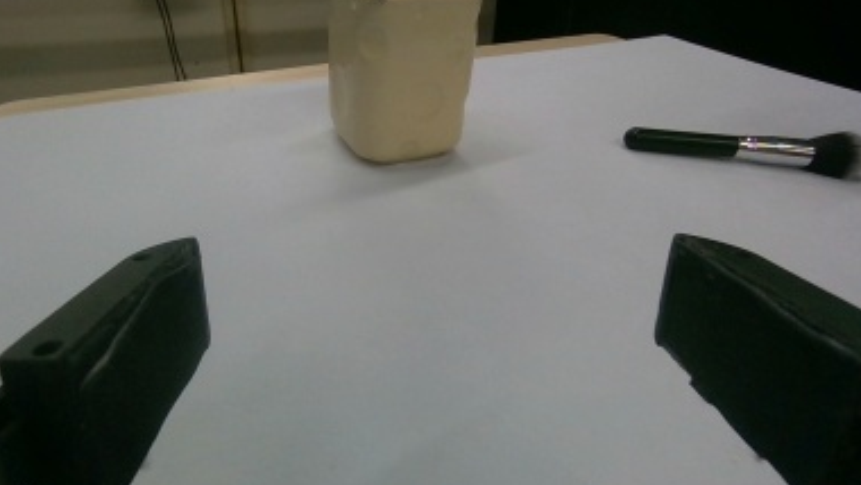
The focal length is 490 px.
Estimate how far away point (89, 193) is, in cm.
29.4
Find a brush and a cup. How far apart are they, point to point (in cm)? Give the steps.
Brush: pixel (742, 148), depth ≈ 36.3 cm
Cup: pixel (402, 62), depth ≈ 29.3 cm
Difference in the image plane ≈ 25.9 cm
Depth difference = 36.3 - 29.3 = 7.0 cm
Distance = √(difference in the image plane² + depth difference²) = √(25.9² + 7.0²) = 26.8 cm
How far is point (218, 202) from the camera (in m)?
0.293
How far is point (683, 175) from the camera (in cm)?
35.0
